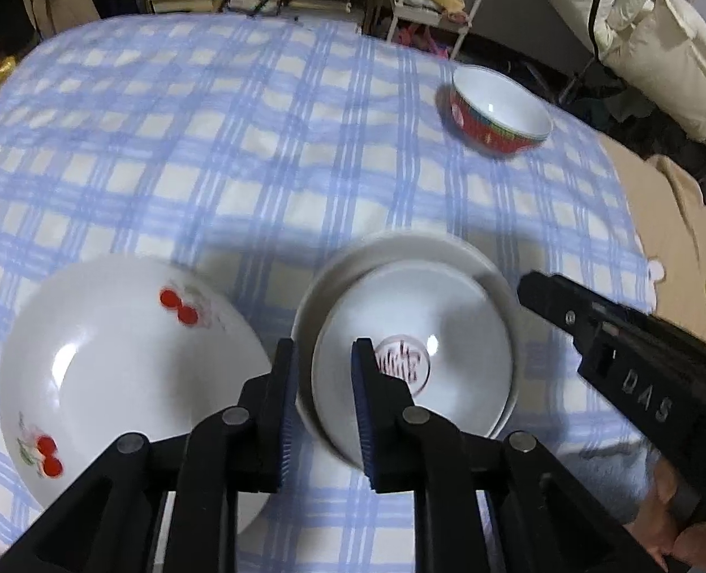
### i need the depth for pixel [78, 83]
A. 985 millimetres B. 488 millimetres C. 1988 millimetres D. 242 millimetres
D.

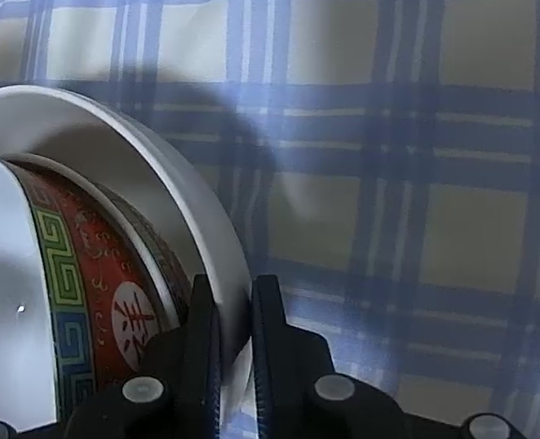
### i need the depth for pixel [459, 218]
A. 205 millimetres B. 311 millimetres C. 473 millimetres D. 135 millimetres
D.

